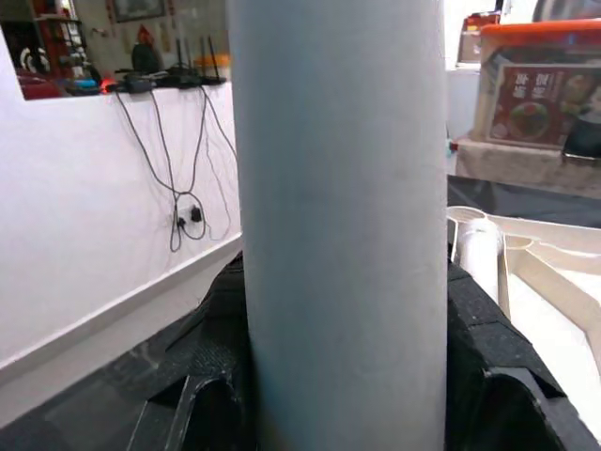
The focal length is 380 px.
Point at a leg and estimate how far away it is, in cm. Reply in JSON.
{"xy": [338, 189], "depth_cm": 5.7}
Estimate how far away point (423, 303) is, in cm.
6.1
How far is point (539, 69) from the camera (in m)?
0.913
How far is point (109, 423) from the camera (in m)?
0.278
